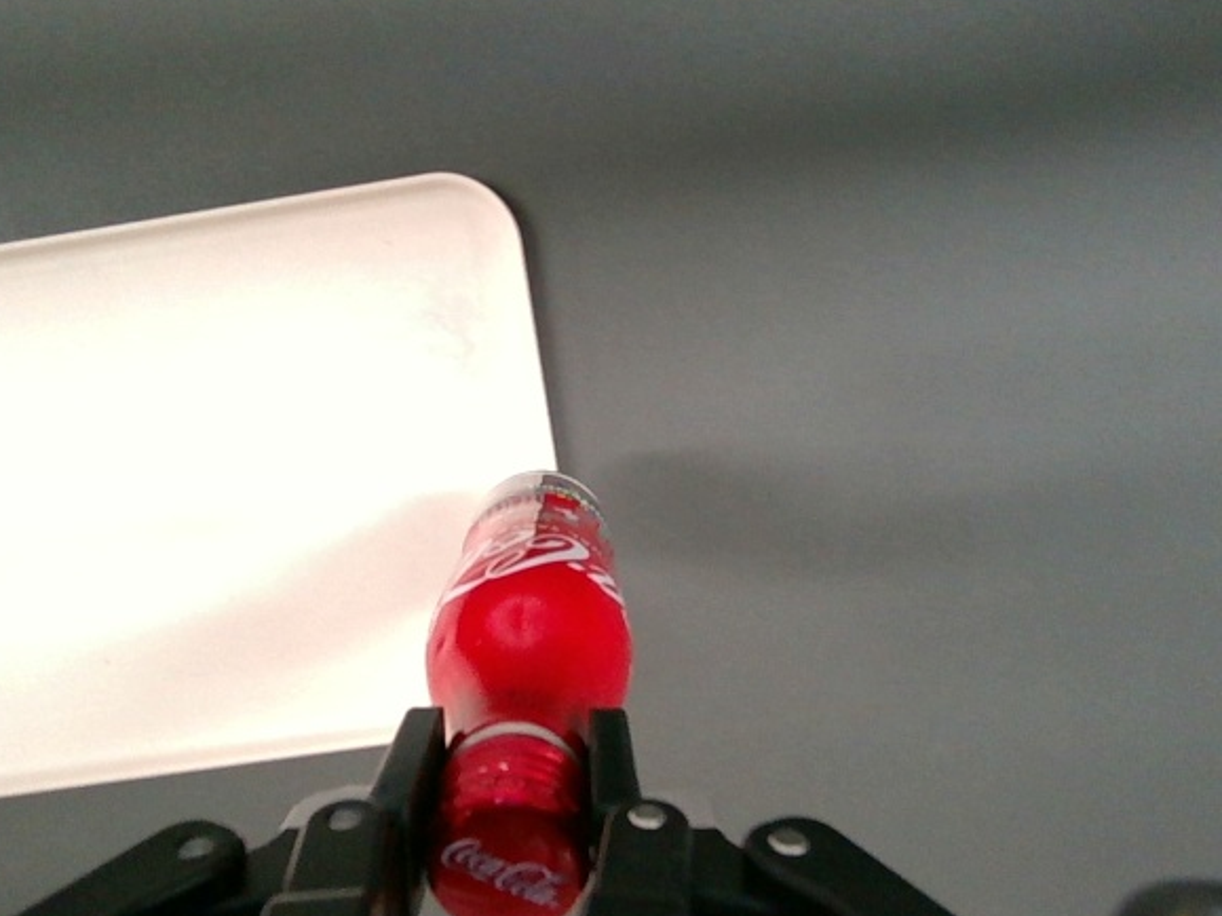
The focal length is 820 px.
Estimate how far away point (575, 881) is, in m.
0.125
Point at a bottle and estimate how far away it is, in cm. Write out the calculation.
Pixel: (530, 634)
Opposite edges: (435, 703), (621, 703)
Size in the image = 621 - 435 = 186 px
Actual size ~ 3.9 cm
Distance = focal length * actual size / size in the image = 820 * 3.9 / 186 = 17.2 cm
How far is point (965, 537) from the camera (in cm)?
39.9
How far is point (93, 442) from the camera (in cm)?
38.2
